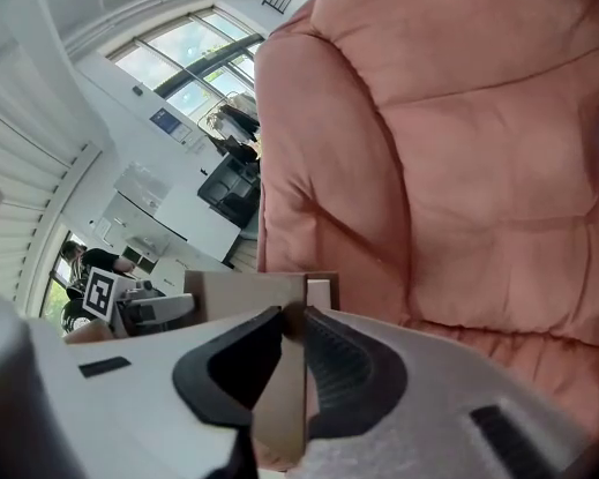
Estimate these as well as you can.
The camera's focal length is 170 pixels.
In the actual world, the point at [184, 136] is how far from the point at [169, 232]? Roughly 5.1ft.
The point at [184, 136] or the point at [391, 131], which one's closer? The point at [391, 131].
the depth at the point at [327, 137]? Roughly 0.6ft.
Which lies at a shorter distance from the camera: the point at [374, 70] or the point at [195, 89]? The point at [374, 70].
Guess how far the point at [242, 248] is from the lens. Roughly 7.0ft.
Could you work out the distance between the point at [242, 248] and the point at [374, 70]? Roughly 7.1ft.
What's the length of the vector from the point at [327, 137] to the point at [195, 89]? Roughly 12.8ft.
